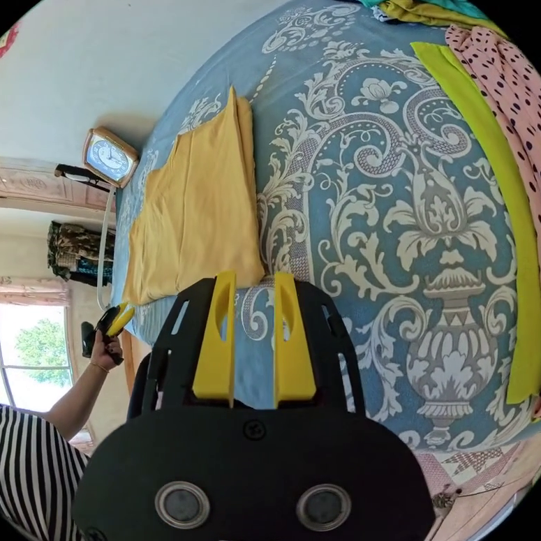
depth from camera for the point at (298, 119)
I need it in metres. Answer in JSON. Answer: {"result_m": 0.225}
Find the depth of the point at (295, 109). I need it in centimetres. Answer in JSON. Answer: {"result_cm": 22.8}
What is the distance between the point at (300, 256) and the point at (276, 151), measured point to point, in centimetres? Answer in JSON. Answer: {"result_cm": 15.7}
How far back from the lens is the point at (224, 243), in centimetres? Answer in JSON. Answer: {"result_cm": 28.5}
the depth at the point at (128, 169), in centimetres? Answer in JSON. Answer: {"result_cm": 97.7}
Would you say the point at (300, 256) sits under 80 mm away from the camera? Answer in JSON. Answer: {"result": false}
